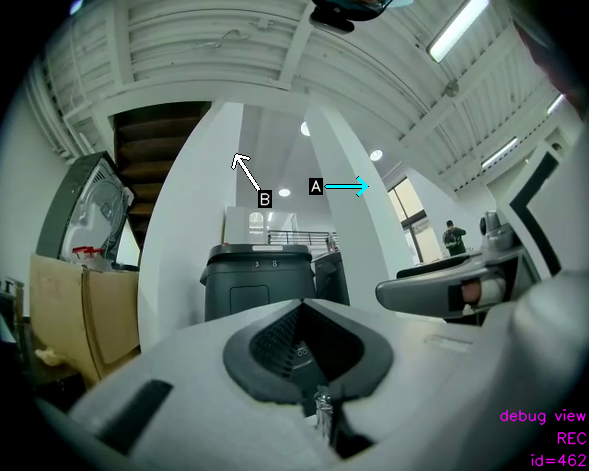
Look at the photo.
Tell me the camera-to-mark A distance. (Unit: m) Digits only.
0.56
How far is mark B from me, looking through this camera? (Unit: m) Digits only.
2.31
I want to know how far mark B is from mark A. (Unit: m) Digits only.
2.61
